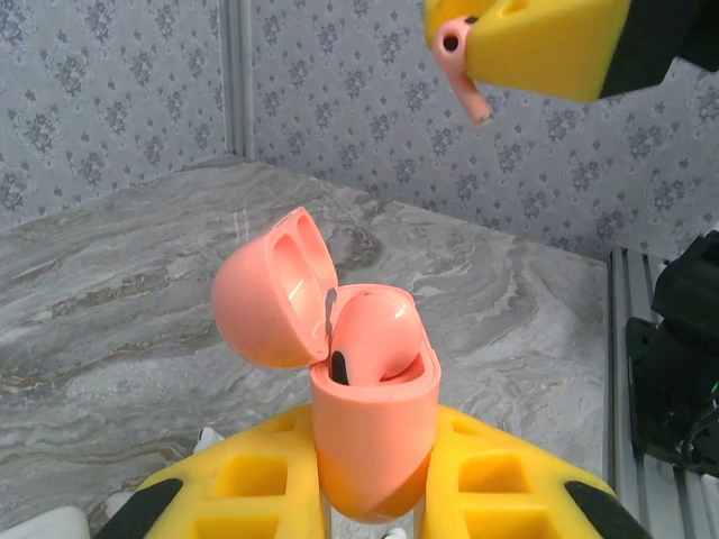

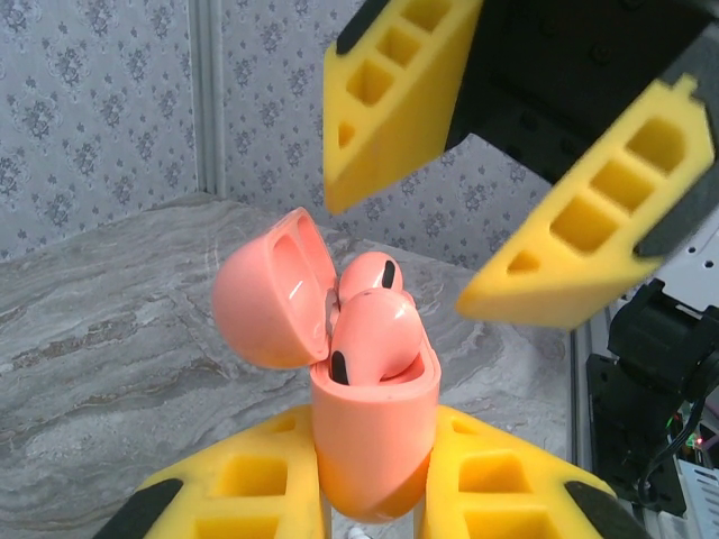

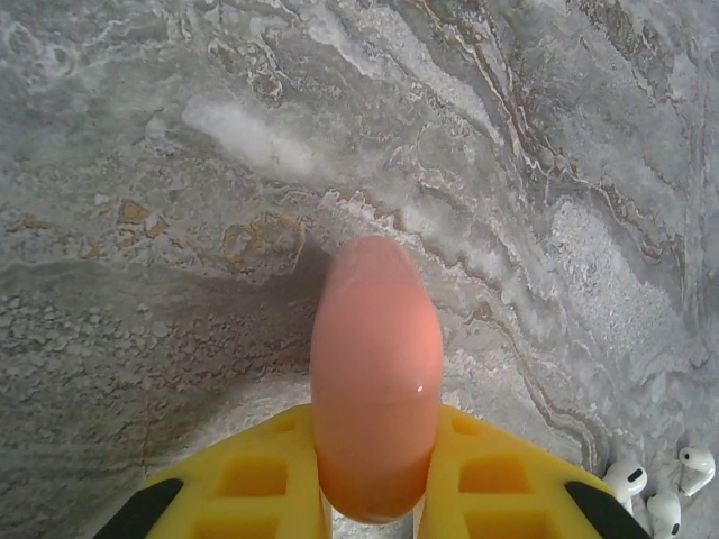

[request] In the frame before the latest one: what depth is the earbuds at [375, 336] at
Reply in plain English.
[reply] The camera sees the earbuds at [375, 336] at a depth of 0.071 metres.
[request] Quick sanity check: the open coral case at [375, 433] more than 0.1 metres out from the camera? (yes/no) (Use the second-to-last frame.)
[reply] No
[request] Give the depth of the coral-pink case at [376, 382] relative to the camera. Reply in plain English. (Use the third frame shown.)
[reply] In camera coordinates, the coral-pink case at [376, 382] has a depth of 0.063 metres.
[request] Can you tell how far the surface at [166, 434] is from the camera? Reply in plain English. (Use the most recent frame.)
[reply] The camera depth at the surface at [166, 434] is 0.094 metres.
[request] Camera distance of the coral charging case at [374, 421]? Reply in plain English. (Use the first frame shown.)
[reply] The estimated depth of the coral charging case at [374, 421] from the camera is 0.063 metres.
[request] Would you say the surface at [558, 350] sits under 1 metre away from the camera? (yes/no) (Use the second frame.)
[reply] Yes
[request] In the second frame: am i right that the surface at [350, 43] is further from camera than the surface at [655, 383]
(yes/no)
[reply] No
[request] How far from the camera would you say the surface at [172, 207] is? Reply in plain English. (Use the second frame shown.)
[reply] Along the camera's viewing axis, the surface at [172, 207] is 0.788 metres out.
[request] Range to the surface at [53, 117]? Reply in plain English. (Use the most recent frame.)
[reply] The estimated depth of the surface at [53, 117] from the camera is 0.082 metres.
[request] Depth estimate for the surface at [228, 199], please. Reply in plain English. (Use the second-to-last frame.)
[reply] In camera coordinates, the surface at [228, 199] has a depth of 0.852 metres.
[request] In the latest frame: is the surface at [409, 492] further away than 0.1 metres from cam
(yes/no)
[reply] No
